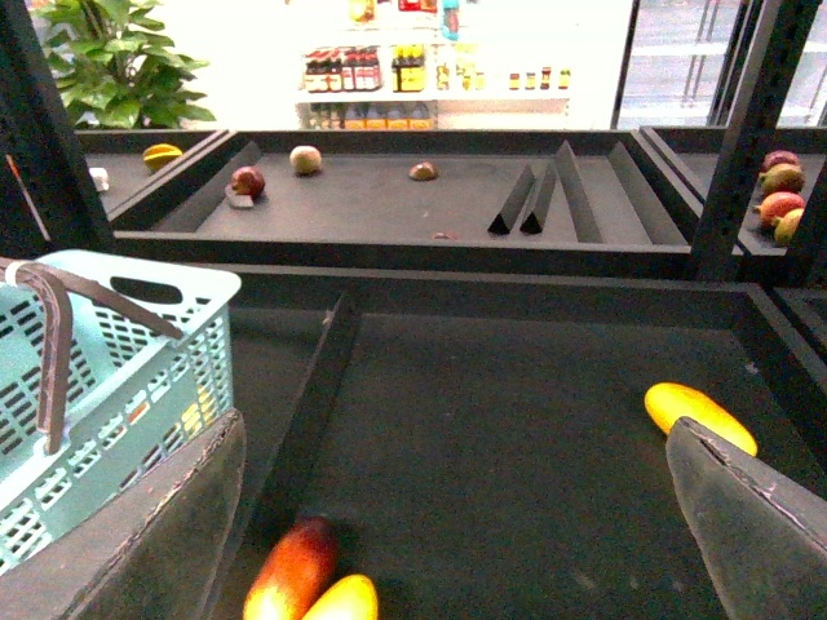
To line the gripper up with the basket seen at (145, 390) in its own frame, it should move 249 mm to the left and 217 mm down.
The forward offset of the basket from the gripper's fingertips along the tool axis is 286 mm.
